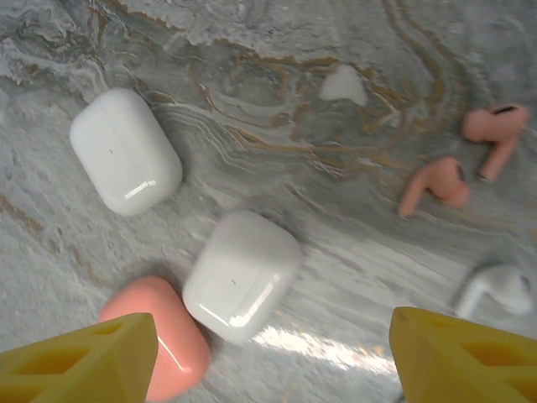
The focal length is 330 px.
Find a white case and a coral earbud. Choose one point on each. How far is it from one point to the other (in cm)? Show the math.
White case: pixel (129, 159), depth ≈ 15.4 cm
Coral earbud: pixel (442, 176), depth ≈ 13.6 cm
Gap in the image plane ≈ 13.8 cm
Depth gap = 15.4 - 13.6 = 1.8 cm
Distance = √(gap in the image plane² + depth gap²) = √(13.8² + 1.8²) = 13.9 cm
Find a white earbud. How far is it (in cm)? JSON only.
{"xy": [502, 281], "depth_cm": 14.1}
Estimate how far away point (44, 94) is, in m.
0.18
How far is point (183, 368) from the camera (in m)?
0.16
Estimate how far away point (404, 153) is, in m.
0.15
